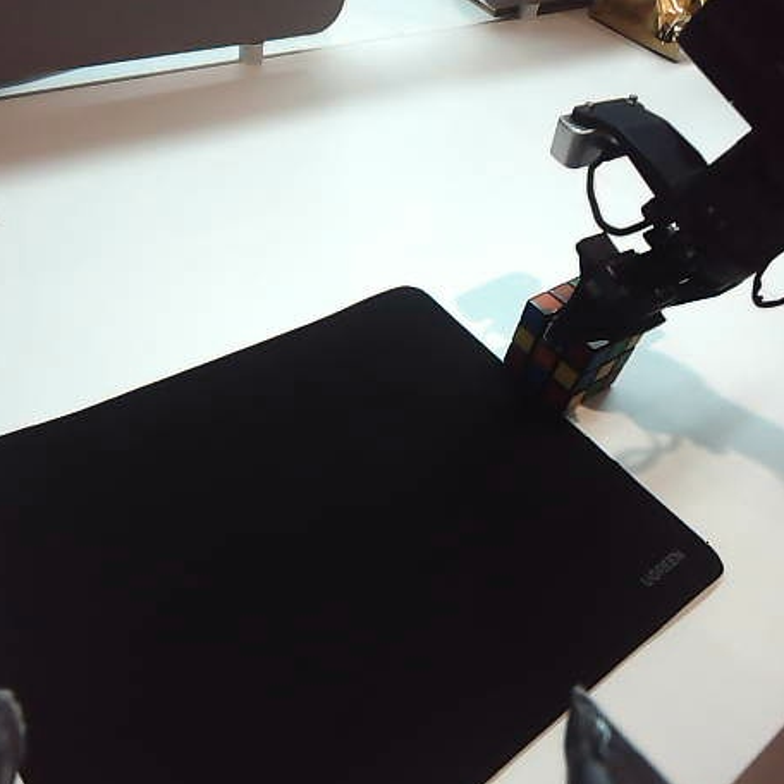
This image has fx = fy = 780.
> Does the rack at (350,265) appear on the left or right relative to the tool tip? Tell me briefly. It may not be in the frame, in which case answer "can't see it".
can't see it
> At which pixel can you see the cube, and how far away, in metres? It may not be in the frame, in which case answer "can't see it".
(564,349), 0.488 metres
